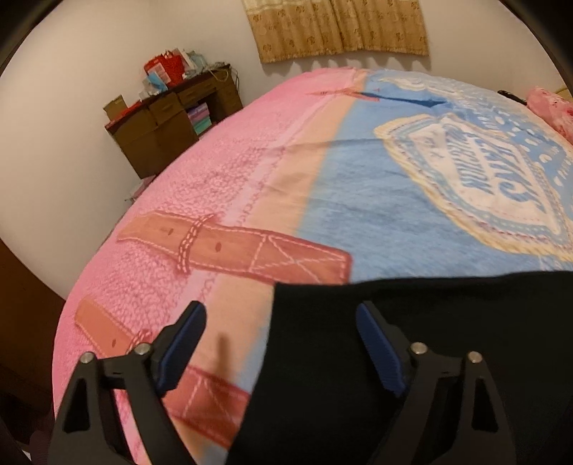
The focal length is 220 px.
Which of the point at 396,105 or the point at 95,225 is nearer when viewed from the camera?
the point at 396,105

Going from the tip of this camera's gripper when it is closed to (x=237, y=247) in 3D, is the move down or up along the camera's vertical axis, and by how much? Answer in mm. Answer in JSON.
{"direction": "up", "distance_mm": 32}

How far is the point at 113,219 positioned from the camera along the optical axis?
4.626 ft

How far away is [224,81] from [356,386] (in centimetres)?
224.7

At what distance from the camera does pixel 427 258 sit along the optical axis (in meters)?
0.14

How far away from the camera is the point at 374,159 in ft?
0.70

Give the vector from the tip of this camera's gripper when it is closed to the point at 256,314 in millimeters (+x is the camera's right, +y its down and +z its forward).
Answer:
(-16, 12, 9)

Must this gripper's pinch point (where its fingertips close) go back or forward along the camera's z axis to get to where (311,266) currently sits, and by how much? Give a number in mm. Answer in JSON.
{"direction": "forward", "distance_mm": 25}

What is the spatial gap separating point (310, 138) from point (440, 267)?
20.7cm

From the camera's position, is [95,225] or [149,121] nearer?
[149,121]

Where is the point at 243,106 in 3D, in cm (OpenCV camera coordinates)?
(-38.4, -146.0, 196.1)

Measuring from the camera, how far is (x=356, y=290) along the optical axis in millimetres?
124

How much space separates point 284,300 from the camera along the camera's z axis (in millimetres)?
124

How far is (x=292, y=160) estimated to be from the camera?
0.737ft

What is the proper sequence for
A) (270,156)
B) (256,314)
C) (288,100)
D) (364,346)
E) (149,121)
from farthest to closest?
1. (149,121)
2. (288,100)
3. (270,156)
4. (256,314)
5. (364,346)

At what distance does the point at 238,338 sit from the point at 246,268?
5.3cm

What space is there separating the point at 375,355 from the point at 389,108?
425 millimetres

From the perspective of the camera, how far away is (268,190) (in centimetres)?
20.4

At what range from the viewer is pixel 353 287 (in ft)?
0.41

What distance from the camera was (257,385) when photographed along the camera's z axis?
0.351ft

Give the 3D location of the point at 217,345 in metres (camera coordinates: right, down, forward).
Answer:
(-0.041, 0.066, 0.129)

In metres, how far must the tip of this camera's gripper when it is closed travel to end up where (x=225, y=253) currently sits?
0.06

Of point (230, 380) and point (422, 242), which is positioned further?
point (422, 242)

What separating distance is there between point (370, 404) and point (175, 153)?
5.417 feet

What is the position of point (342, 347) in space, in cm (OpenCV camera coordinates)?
(3.5, 5.7, 10.8)

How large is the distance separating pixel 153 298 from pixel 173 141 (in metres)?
1.51

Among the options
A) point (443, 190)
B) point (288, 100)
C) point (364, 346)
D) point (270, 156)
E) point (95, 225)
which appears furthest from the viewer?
point (95, 225)
